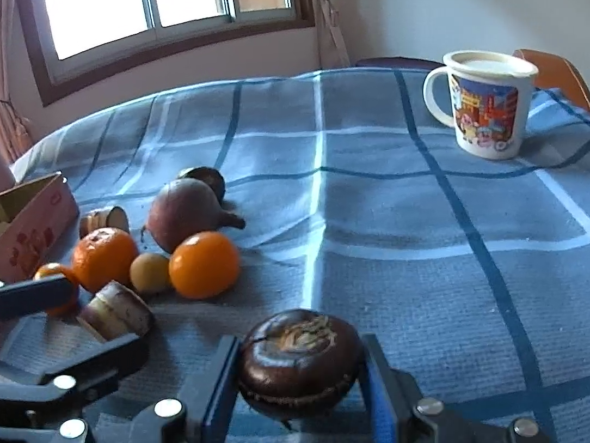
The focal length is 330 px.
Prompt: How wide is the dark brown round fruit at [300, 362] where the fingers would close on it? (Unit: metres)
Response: 0.043

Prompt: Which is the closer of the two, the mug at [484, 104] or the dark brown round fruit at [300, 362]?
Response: dark brown round fruit

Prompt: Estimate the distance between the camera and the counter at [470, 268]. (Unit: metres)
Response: 0.175

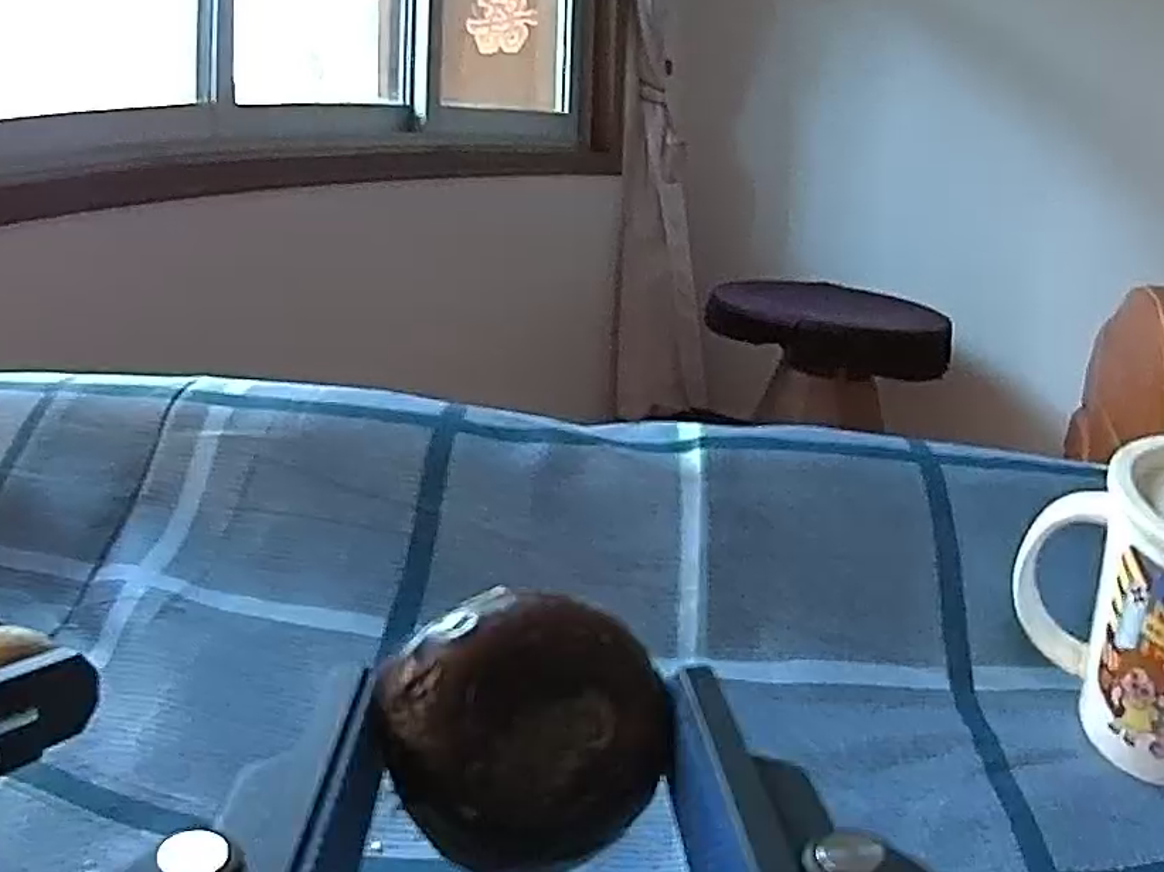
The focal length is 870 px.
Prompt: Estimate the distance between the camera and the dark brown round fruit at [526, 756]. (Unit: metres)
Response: 0.106

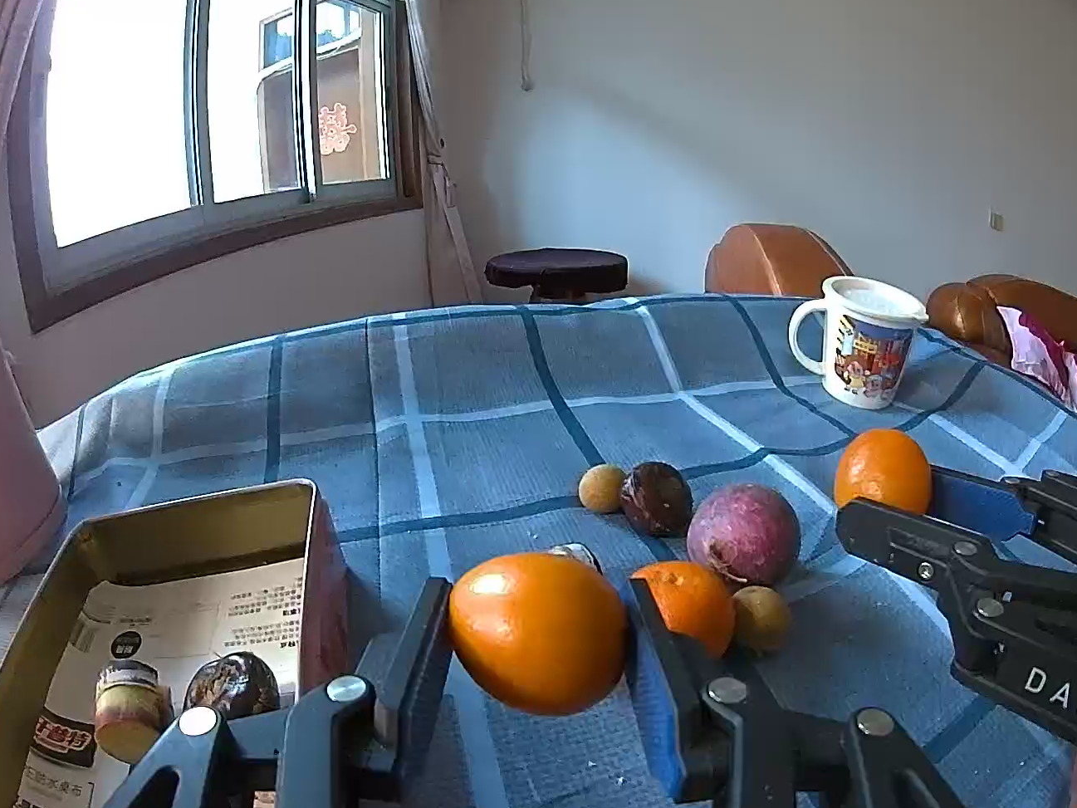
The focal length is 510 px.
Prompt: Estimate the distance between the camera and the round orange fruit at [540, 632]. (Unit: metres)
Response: 0.092

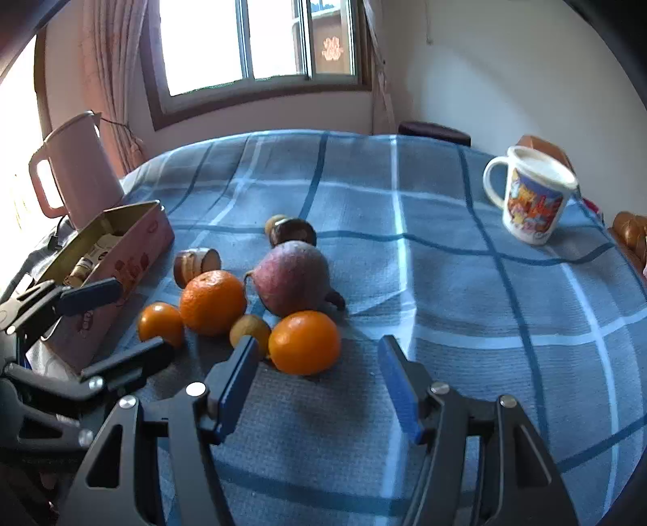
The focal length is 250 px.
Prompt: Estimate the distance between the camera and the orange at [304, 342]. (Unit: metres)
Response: 0.120

